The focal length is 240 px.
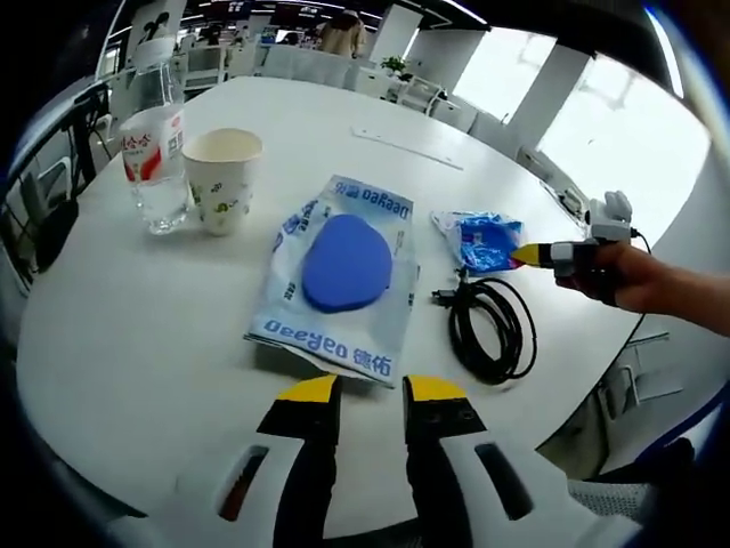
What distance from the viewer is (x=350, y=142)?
0.407 metres

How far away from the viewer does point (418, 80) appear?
97.73 inches

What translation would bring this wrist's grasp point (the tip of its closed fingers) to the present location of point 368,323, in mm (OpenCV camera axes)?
(0, -10, 61)

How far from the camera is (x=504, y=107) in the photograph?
2506 mm

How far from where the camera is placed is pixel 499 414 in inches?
6.83

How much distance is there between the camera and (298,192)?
0.860 feet

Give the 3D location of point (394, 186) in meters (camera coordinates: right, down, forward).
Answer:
(0.033, -0.129, 0.347)

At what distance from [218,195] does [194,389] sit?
141 mm

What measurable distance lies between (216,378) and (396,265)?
0.181 metres

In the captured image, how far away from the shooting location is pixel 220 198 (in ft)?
0.507

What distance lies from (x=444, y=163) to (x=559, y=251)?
0.376 m

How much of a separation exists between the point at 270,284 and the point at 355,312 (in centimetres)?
6.9

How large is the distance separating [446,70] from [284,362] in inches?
212.30

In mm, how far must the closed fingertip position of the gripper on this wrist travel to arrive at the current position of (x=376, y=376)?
28

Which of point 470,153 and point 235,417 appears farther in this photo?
point 470,153

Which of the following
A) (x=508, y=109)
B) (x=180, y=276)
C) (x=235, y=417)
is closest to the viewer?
(x=235, y=417)

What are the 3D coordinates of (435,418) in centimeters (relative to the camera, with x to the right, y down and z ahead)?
(2.1, 4.9, 6.8)

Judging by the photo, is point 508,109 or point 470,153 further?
point 508,109

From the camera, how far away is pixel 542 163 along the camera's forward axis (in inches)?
80.76

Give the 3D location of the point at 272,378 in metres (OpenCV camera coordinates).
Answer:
(-0.066, 0.070, 0.139)

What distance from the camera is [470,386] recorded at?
184 mm

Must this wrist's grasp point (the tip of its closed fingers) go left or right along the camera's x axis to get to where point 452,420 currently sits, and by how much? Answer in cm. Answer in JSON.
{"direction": "right", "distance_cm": 2.9}

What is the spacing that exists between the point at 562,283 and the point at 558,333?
8.9 cm

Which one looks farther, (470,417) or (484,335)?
(484,335)

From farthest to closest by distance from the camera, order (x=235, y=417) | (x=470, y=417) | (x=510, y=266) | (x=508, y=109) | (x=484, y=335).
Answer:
(x=508, y=109), (x=510, y=266), (x=484, y=335), (x=235, y=417), (x=470, y=417)

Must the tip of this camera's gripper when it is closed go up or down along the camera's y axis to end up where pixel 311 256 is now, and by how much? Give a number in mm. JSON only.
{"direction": "up", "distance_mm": 64}

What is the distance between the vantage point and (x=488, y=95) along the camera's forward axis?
274.1cm
